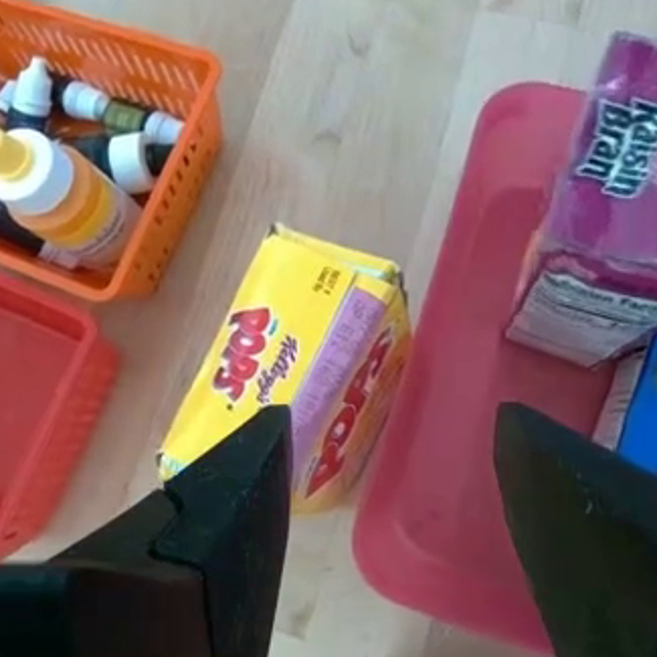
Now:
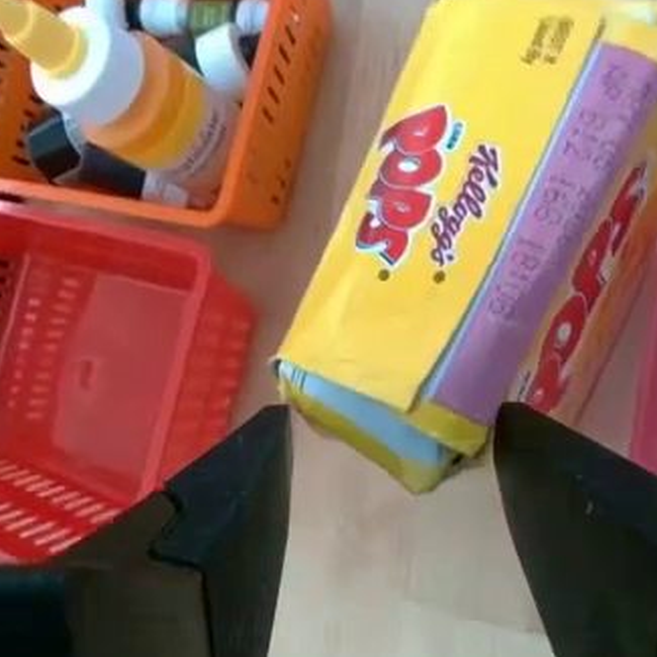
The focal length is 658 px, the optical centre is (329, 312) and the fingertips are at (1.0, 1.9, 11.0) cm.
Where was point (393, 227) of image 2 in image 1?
[235, 378]
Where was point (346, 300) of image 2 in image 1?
[207, 419]
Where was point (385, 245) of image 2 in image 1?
[230, 389]
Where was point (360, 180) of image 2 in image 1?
[218, 342]
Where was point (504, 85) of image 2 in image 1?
[301, 302]
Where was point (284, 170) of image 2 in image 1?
[162, 256]
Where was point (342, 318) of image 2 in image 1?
[204, 431]
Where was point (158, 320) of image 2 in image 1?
[31, 350]
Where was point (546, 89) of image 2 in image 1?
[323, 309]
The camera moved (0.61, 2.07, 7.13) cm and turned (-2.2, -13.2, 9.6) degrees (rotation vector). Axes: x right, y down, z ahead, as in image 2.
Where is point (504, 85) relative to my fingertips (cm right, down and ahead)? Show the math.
Match in image 1: (301, 302)
Lens distortion: small
Without the rotation = (301, 302) rotated by (2.2, 13.2, -9.6) degrees = (450, 268)
Shift in y = 268 − 85 = 183 px
Pixels from centre = 268 − 312 = -44 px
Depth = (focal length × move down − pixels from centre × move ahead) / shift = (658 × 2.07 − (-44) × 7.13) / 183 = (1362.06 − (-313.72)) / 183 = 1675.78 / 183 = 9.2 cm
Right of the camera = (x − centre x) × depth / focal length = (504 − 329) × 9.2 / 658 = 2.4 cm
Down from the camera = (y − centre y) × depth / focal length = (85 − 312) × 9.2 / 658 = -3.2 cm
Offset = (right, down, depth) − fingertips = (2.4, -3.2, 9.2) − (1.0, 1.9, 11.0) = (1.4, -5.1, -1.8) cm
Between the fingers? no
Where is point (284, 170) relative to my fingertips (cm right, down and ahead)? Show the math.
Match in image 1: (162, 256)
Lens distortion: small
Without the rotation = (162, 256) rotated by (2.2, 13.2, -9.6) degrees = (307, 248)
Shift in y = 248 − 170 = 78 px
Pixels from centre = 248 − 312 = -64 px
Depth = (focal length × move down − pixels from centre × move ahead) / shift = (658 × 2.07 − (-64) × 7.13) / 78 = (1362.06 − (-456.32)) / 78 = 1818.38 / 78 = 23.3 cm
Right of the camera = (x − centre x) × depth / focal length = (284 − 329) × 23.3 / 658 = -1.6 cm
Down from the camera = (y − centre y) × depth / focal length = (170 − 312) × 23.3 / 658 = -5.0 cm
Offset = (right, down, depth) − fingertips = (-1.6, -5.0, 23.3) − (1.0, 1.9, 11.0) = (-2.6, -6.9, 12.3) cm
Between the fingers? no
